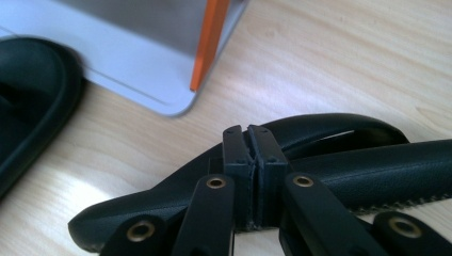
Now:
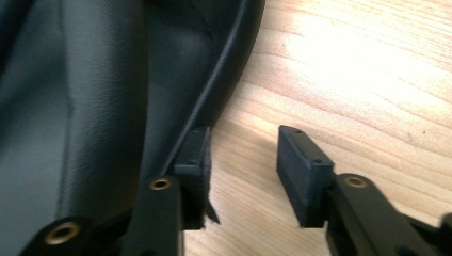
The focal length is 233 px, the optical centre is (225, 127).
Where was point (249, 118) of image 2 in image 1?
hidden
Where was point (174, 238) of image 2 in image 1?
on the gripper
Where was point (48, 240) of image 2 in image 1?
on the gripper
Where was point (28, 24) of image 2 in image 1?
out of view
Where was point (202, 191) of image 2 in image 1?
on the gripper
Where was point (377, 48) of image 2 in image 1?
hidden
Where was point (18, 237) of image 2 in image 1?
out of view
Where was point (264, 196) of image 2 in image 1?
out of view
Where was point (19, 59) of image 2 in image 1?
out of view
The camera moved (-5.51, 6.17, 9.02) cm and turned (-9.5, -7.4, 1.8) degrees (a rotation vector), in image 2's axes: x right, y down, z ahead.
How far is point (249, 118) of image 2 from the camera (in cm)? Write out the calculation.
Same point in image 1: hidden, so can't triangulate
Depth by eye ≈ 12.1 cm
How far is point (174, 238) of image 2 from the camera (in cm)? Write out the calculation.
Same point in image 1: it moves with the camera, so can't triangulate
Depth by eye ≈ 4.8 cm
